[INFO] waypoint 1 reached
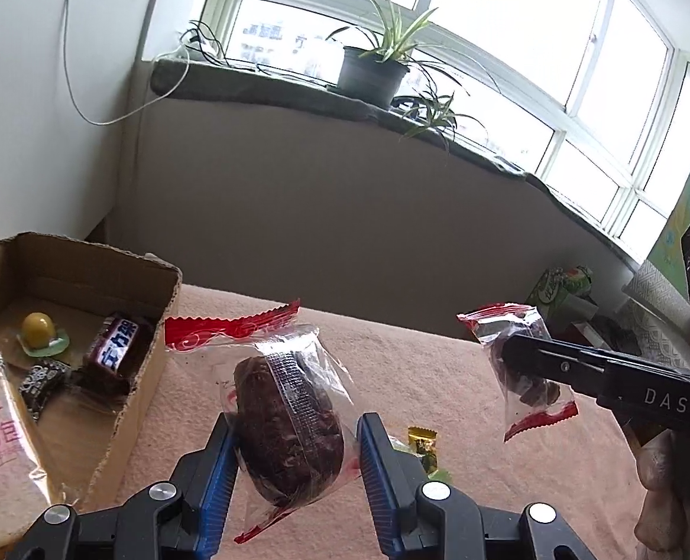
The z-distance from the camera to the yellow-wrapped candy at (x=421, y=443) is 0.250 meters.
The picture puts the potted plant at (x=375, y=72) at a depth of 0.669 meters.
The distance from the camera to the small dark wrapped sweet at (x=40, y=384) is 0.162 meters.
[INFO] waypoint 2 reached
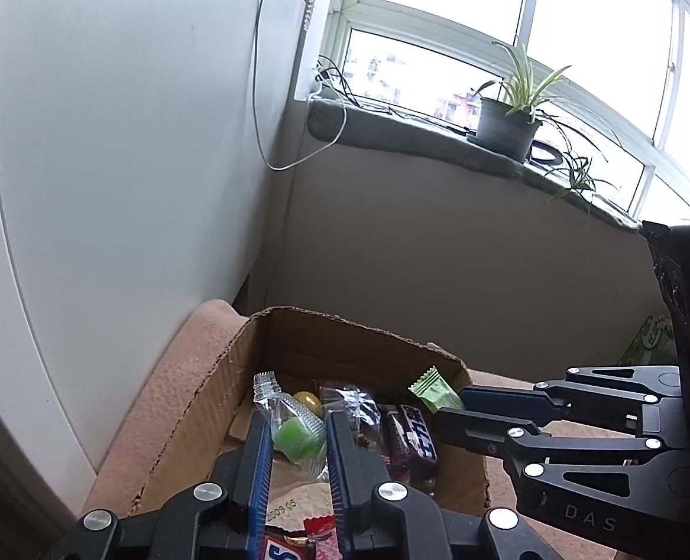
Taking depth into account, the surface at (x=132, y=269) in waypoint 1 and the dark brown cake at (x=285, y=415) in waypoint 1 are 0.200 meters apart.
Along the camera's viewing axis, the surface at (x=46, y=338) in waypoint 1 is 0.186 meters out.
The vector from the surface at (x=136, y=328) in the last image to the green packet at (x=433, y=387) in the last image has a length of 0.207 meters.
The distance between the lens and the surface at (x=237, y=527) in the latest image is 0.063 meters.
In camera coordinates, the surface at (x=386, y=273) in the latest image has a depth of 0.785 meters.
